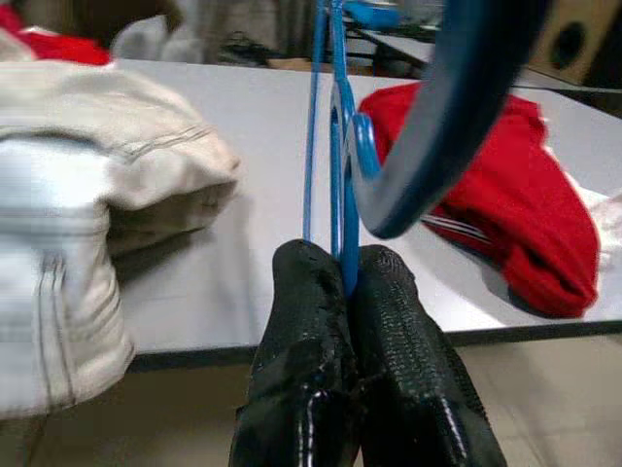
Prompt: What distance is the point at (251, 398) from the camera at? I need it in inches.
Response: 2.3 in

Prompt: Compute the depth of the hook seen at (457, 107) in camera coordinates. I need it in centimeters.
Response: 5.2 cm

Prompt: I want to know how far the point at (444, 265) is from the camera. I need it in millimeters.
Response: 297 mm

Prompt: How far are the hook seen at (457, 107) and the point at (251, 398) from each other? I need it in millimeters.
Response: 51 mm

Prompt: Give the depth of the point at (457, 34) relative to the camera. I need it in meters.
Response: 0.052 m

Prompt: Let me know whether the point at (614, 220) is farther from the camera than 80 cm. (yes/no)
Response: no

